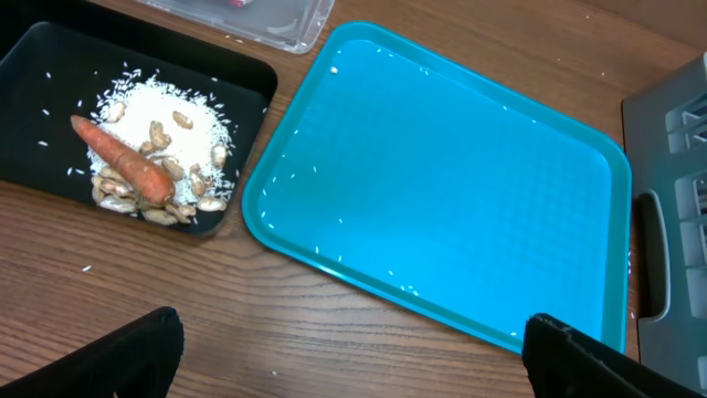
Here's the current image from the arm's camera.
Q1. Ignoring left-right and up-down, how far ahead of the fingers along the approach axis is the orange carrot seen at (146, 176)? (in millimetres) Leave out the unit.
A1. 203

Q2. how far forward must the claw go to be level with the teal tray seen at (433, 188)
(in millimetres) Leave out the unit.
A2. 288

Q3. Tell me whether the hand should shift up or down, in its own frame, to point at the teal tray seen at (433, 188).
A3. down

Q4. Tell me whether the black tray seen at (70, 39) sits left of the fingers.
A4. Yes

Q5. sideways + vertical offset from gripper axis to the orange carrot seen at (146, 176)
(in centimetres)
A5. left 17.2; down 4.0

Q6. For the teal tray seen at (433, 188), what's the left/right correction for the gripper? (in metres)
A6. right 0.086

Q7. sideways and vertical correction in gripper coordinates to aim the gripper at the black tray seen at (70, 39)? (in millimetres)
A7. left 289; up 60

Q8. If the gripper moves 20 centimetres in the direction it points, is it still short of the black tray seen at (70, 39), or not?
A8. Yes

